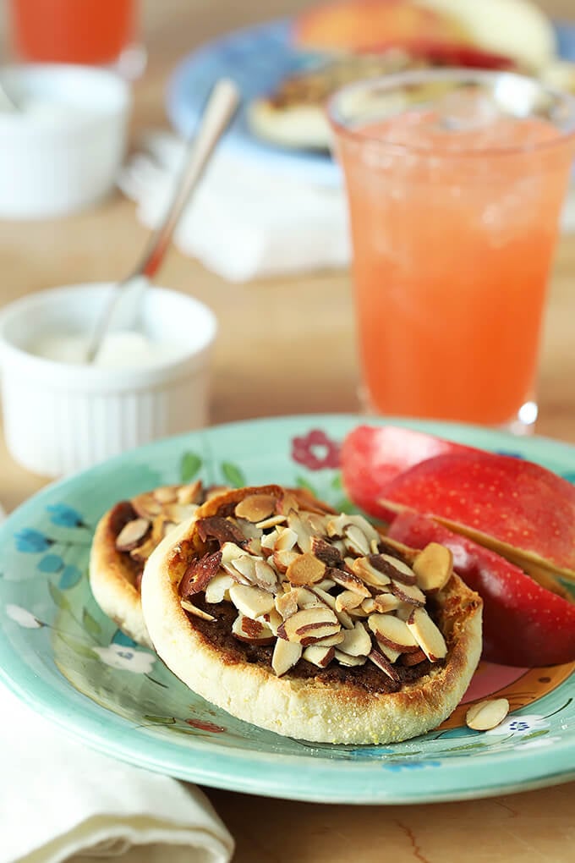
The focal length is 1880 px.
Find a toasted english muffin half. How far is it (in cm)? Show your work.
Position in the image: (309, 619)
Edges: (146, 565), (473, 672)
Apparent size = sqrt((473 - 146)^2 + (672 - 565)^2) = 344 px
Actual size: about 9.3 cm
Distance = focal length * actual size / apparent size = 1880 * 9.3 / 344 = 50.8 cm
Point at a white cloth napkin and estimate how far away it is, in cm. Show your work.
Position in the image: (240, 213)
Edges: (122, 172), (349, 253)
Apparent size = sqrt((349 - 122)^2 + (253 - 172)^2) = 241 px
Actual size: about 11.3 cm
Distance = focal length * actual size / apparent size = 1880 * 11.3 / 241 = 88.1 cm
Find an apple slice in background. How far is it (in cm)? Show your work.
Position in the image: (386, 460)
Edges: (342, 480), (472, 447)
Apparent size = sqrt((472 - 342)^2 + (480 - 447)^2) = 134 px
Actual size: about 4.3 cm
Distance = focal length * actual size / apparent size = 1880 * 4.3 / 134 = 60.3 cm
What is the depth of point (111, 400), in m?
0.659
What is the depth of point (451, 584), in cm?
53.2
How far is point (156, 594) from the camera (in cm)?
51.3
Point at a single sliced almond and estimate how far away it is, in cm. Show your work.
Position in the image: (309, 624)
Edges: (277, 633), (337, 618)
Apparent size = sqrt((337 - 277)^2 + (633 - 618)^2) = 62 px
Actual size: about 1.6 cm
Distance = focal length * actual size / apparent size = 1880 * 1.6 / 62 = 48.5 cm
